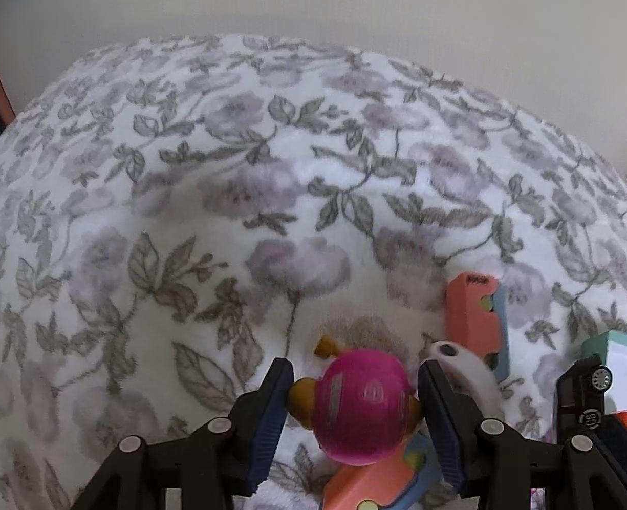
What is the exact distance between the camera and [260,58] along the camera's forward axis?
1.111ft

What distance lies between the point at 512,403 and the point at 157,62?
0.56 metres

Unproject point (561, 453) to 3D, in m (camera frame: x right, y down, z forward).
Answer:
(0.066, 0.053, 0.052)

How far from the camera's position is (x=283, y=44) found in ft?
1.18

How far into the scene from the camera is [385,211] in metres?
0.22

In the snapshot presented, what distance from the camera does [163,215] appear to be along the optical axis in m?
0.22

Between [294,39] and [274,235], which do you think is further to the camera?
[294,39]

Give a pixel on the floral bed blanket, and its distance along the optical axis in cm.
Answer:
(193, 230), 21.5 cm

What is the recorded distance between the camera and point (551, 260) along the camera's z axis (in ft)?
0.68

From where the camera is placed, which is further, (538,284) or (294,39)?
(294,39)

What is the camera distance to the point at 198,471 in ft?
0.19

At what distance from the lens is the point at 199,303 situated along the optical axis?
19.0 centimetres

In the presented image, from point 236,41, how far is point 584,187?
1.620 feet

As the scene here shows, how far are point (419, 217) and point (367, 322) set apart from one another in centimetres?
9.0

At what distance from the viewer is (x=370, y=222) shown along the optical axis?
220mm

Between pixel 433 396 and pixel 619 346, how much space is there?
0.22m

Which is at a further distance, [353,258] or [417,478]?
[353,258]

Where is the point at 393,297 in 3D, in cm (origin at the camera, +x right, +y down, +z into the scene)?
(5.0, 2.7, 19.4)
